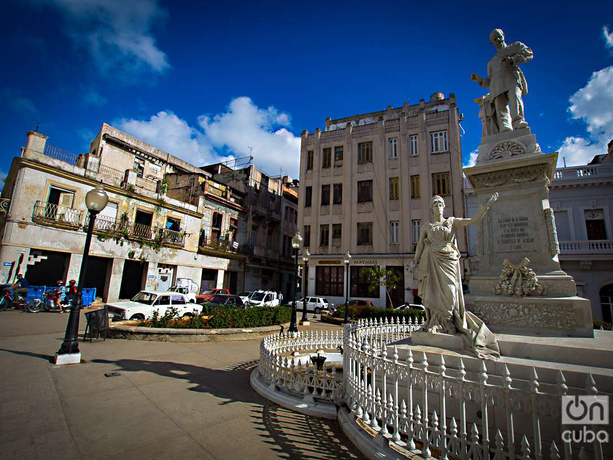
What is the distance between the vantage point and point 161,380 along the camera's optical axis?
5.70 meters

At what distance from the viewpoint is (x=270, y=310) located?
41.6 ft

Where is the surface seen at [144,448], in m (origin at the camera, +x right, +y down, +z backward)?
(-1.79, 2.42, -3.34)

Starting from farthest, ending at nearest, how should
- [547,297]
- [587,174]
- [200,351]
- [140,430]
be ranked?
[587,174], [200,351], [547,297], [140,430]

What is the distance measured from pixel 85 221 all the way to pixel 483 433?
75.5ft

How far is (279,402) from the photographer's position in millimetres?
4830

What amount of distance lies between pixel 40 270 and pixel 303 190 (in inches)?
809

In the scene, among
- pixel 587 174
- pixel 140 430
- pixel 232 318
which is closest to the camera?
pixel 140 430

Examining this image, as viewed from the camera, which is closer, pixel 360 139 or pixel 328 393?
pixel 328 393

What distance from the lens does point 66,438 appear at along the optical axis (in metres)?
3.50

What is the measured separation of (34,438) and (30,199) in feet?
62.2

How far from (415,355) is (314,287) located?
23.3 m

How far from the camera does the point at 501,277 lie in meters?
5.53

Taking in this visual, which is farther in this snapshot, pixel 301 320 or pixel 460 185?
pixel 460 185

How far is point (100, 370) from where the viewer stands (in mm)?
6173

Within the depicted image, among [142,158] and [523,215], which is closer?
[523,215]

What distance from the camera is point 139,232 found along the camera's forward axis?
22.3m

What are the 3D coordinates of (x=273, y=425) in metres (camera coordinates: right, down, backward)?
(-0.44, 2.64, -4.07)

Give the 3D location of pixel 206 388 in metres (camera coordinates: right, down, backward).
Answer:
(-1.81, 2.86, -5.42)

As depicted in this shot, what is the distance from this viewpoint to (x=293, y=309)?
34.2ft

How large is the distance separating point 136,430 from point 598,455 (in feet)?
14.9

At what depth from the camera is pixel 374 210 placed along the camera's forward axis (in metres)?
26.7

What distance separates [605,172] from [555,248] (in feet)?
67.8
